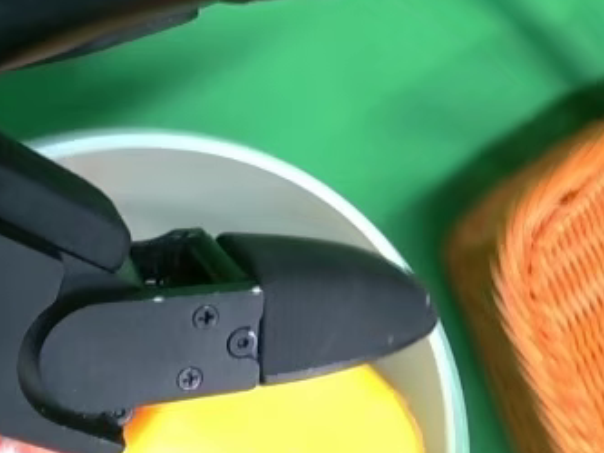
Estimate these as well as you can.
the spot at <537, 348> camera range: 0.256 m.
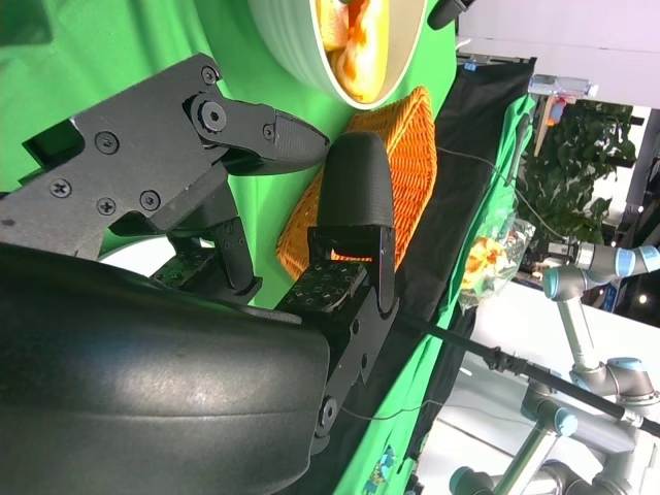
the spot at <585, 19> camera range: 2.395 m.
